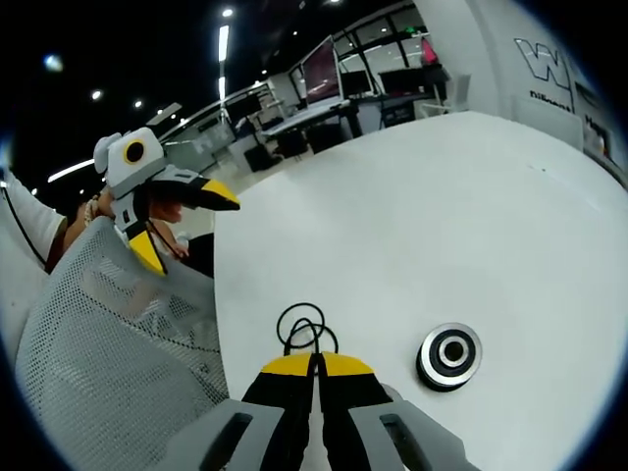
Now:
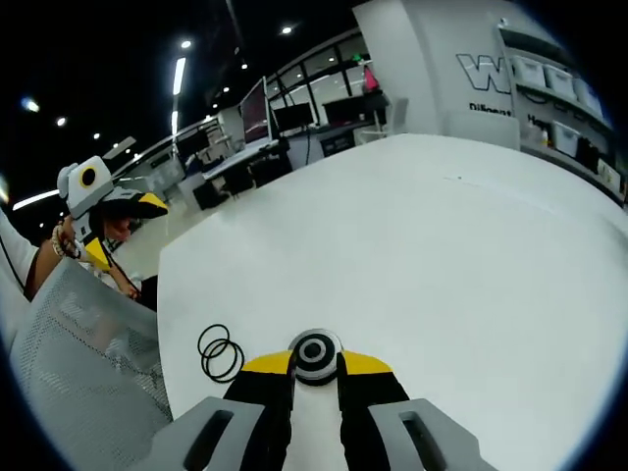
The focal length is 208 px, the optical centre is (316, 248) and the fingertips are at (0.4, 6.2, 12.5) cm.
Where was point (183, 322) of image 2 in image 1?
[240, 290]
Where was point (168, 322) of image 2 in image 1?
[227, 295]
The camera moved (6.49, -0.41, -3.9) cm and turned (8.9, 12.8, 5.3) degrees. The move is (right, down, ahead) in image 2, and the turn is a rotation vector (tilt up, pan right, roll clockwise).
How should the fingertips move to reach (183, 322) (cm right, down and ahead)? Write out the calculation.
In image 1: (240, 290)
Lens distortion: too large to triangulate
Depth: about 21.5 cm
Right of the camera: about -17.3 cm
Down from the camera: about 9.5 cm
Offset = (right, down, depth) - fingertips = (-17.3, 9.5, 21.5) - (0.4, 6.2, 12.5) = (-17.7, 3.3, 9.0) cm
Between the fingers? no
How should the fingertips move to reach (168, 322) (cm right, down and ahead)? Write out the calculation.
In image 1: (227, 295)
Lens distortion: too large to triangulate
Depth: about 22.0 cm
Right of the camera: about -20.6 cm
Down from the camera: about 10.2 cm
Offset = (right, down, depth) - fingertips = (-20.6, 10.2, 22.0) - (0.4, 6.2, 12.5) = (-21.0, 4.0, 9.5) cm
Between the fingers? no
